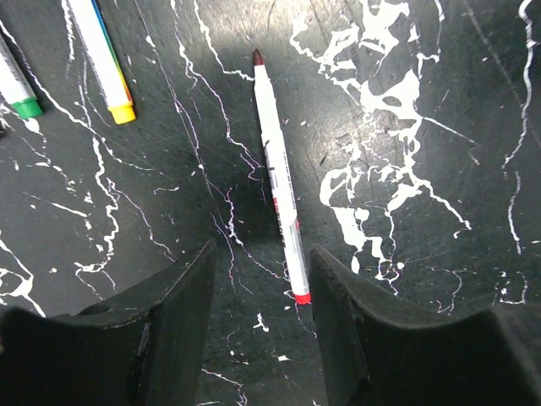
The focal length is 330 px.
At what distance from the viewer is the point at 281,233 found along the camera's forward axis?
176 millimetres

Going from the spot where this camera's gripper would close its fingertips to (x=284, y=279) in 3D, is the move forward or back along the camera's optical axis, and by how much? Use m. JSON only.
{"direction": "forward", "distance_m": 0.045}

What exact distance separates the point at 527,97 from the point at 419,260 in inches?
3.85

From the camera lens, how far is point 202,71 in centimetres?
14.7

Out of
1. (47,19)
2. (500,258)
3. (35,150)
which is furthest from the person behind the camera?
(500,258)

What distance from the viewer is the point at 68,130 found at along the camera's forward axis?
15.5cm

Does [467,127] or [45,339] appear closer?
[45,339]

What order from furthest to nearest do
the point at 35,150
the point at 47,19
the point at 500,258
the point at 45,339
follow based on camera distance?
the point at 500,258 > the point at 35,150 > the point at 47,19 > the point at 45,339

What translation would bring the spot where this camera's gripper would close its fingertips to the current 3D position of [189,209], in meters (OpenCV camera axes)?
(-0.037, -0.017, 0.025)

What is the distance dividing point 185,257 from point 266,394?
0.542 feet

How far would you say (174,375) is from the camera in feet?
0.28

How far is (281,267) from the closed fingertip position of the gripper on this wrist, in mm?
46

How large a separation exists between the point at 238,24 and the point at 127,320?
0.13 meters

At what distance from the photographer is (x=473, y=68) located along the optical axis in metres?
0.15

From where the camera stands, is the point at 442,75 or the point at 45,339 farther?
the point at 442,75

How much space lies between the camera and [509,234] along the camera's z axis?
18.8cm

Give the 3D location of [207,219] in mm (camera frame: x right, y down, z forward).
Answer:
(-30, 8, 177)

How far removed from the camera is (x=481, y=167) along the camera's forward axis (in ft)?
0.56

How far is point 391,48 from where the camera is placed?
0.15 m

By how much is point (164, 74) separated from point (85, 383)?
5.12 inches

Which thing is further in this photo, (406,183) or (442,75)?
(406,183)

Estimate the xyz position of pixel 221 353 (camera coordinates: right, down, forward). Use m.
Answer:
(-0.028, 0.097, 0.216)

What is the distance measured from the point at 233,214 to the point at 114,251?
0.07 meters

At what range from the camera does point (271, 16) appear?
139 mm

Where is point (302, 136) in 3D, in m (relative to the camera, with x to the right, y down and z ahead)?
(0.018, -0.033, 0.161)

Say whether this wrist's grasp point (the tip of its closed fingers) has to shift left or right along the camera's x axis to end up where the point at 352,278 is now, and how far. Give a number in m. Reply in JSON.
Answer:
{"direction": "right", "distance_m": 0.028}

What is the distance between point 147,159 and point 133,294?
0.303 ft
